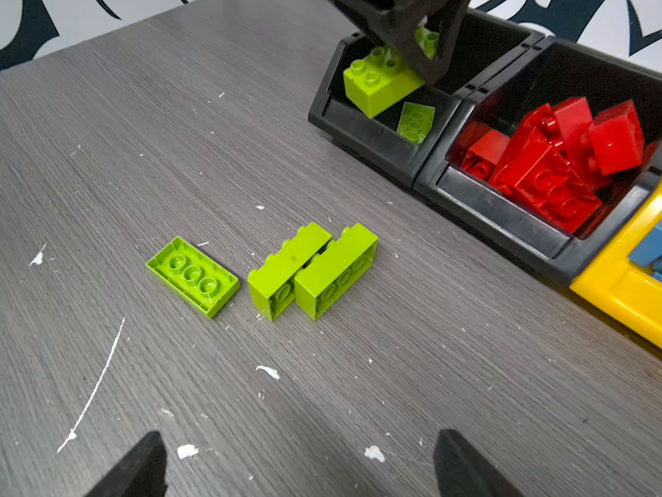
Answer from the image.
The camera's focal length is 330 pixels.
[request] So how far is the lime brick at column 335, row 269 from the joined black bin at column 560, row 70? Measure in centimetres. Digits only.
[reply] 27.4
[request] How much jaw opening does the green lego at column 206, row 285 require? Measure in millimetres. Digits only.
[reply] 32
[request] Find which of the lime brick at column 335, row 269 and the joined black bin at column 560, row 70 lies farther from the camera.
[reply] joined black bin
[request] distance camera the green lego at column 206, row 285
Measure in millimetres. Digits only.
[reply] 241
